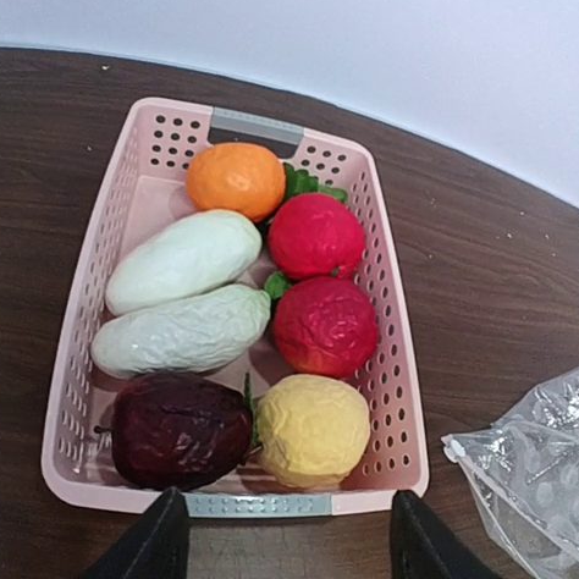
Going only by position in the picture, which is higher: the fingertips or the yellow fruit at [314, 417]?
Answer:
In the picture, the yellow fruit at [314, 417] appears higher than the fingertips.
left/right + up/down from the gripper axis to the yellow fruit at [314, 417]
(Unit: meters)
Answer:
Go 0.014 m to the right and 0.066 m down.
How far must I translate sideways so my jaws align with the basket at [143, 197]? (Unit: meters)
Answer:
0.129 m to the left, roughly.
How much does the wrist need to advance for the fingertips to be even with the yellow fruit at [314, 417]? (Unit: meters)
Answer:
About 0.113 m, forward only.
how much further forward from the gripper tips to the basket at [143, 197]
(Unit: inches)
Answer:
Roughly 11.2 in.
